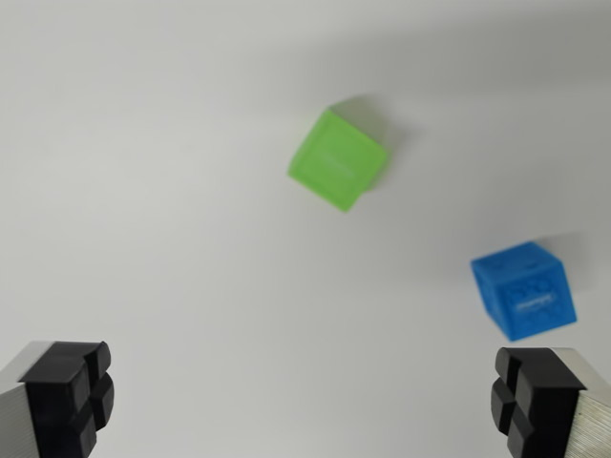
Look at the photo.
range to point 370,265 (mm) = 419
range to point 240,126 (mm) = 388
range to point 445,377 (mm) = 447
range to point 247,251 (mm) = 417
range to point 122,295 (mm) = 430
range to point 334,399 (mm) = 455
